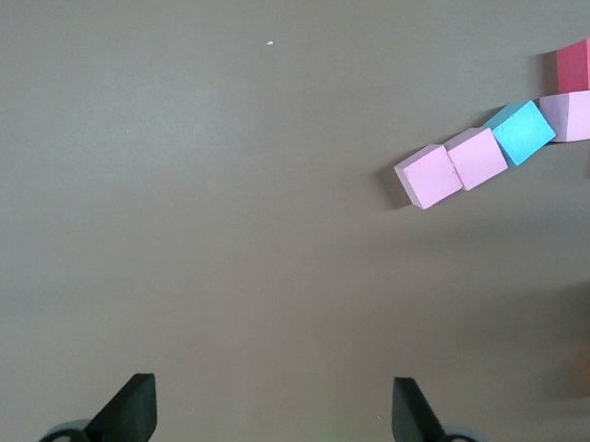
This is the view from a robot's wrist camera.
Pointing the TCP at the lilac-pink block @ (427, 175) means moving it in the image up.
To line the gripper up with the lilac-pink block @ (427, 175), it needs to move 18 cm to the right.
Ignoring sideways offset, the lilac-pink block @ (427, 175) is ahead of the fingertips along the gripper's pointing direction by 38 cm.
